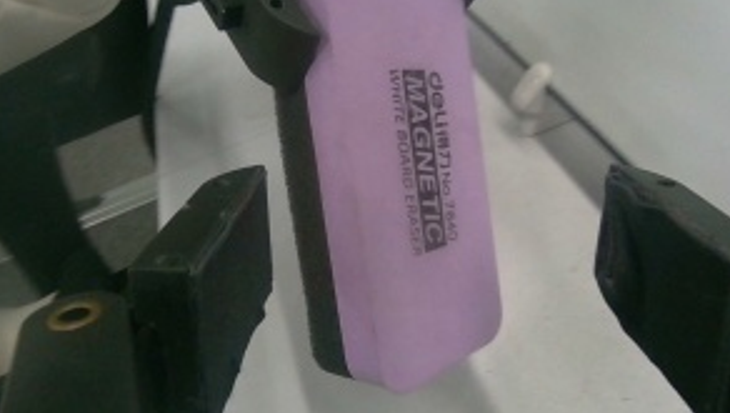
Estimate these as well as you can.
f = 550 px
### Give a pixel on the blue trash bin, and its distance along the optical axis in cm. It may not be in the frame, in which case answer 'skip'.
skip

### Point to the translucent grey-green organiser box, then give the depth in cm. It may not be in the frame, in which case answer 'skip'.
skip

### At which pixel can you see an eraser, and how far away, in cm? It may not be in the frame, in which case answer 'skip'.
[396, 183], 14.1 centimetres

